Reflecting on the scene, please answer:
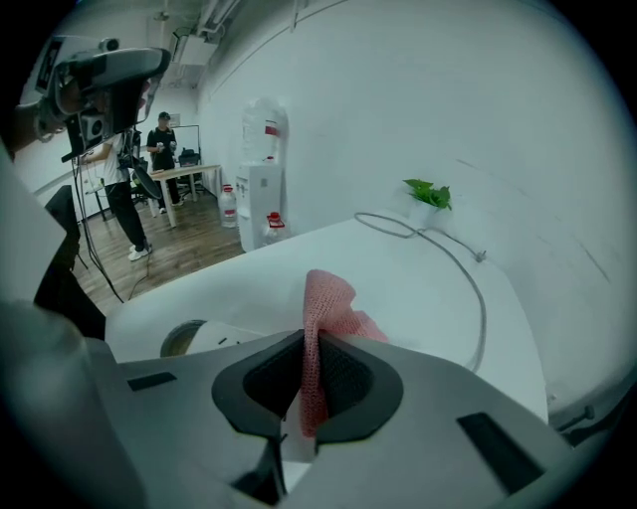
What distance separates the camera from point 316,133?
800 mm

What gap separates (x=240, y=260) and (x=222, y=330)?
14.0 cm

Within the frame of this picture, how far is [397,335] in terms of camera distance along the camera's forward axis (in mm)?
161

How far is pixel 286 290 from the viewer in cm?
19.6

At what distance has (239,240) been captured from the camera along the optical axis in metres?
1.713

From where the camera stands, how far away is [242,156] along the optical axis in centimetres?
99.4

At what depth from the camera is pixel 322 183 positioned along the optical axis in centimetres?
90.8

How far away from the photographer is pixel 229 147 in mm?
1698

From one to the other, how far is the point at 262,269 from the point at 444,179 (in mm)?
736

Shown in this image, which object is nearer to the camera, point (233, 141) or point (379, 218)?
point (379, 218)

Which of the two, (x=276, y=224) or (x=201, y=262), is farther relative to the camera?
(x=201, y=262)

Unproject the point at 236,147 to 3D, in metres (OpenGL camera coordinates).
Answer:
(-1.038, 1.376, -1.547)

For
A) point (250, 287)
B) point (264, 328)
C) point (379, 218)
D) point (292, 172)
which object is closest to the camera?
point (264, 328)

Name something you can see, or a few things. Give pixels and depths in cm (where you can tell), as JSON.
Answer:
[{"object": "person", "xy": [162, 149]}, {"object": "cloth", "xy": [325, 297], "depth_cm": 11.0}, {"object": "strip", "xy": [228, 342], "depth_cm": 9.8}]

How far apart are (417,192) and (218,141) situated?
9.948ft

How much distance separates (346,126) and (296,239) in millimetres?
774

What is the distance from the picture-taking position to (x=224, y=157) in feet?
6.258

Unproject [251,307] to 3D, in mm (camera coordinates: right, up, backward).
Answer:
(-79, -62, -165)
